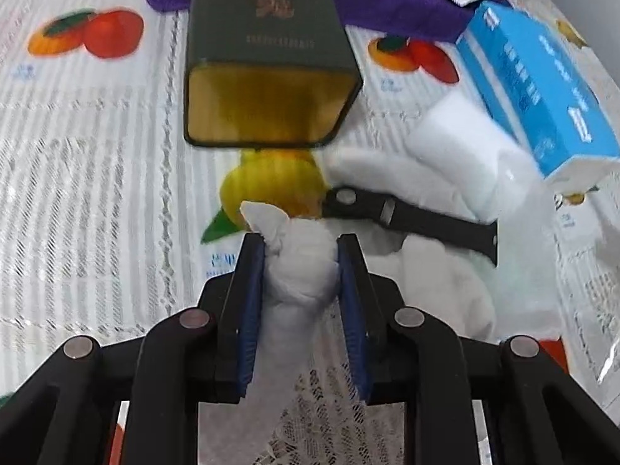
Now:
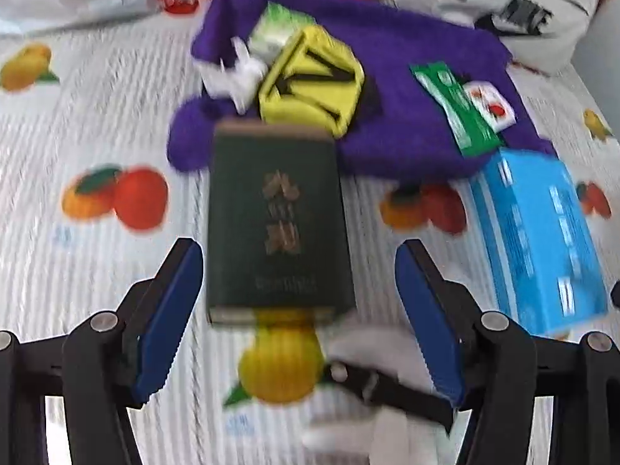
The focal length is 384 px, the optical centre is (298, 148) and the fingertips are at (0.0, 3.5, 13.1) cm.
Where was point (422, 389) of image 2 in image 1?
[451, 214]
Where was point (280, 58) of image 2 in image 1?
out of view
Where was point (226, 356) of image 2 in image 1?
[206, 181]
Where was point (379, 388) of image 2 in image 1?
[398, 211]
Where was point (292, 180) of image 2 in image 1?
out of view
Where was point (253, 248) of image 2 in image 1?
[242, 14]
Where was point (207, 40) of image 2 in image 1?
out of view
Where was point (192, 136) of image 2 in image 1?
out of view
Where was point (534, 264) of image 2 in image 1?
[539, 91]
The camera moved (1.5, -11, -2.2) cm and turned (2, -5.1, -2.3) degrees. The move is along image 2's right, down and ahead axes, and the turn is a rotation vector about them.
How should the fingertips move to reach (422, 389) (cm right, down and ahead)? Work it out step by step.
In image 1: (451, 214)
Lens distortion: too large to triangulate
Depth by eye ≈ 20.3 cm
Right of the camera ≈ 8.0 cm
Down from the camera ≈ 15.6 cm
From the fingertips = (right, down, depth) - fingertips = (8.0, 15.6, 20.3) - (0.0, 3.5, 13.1) = (8.0, 12.1, 7.2) cm
Would closing now pinch that exact spot? no
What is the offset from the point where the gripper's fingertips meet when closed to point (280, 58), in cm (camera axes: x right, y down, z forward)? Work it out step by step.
In image 1: out of view, so can't triangulate
Depth by eye ≈ 32.2 cm
Right of the camera = (x - centre x) × depth / focal length = (280 - 298) × 32.2 / 384 = -1.5 cm
Down from the camera = (y - centre y) × depth / focal length = (58 - 148) × 32.2 / 384 = -7.5 cm
From the fingertips = (right, down, depth) - fingertips = (-1.5, -7.5, 32.2) - (0.0, 3.5, 13.1) = (-1.5, -11.0, 19.1) cm
Would closing now pinch that exact spot? no
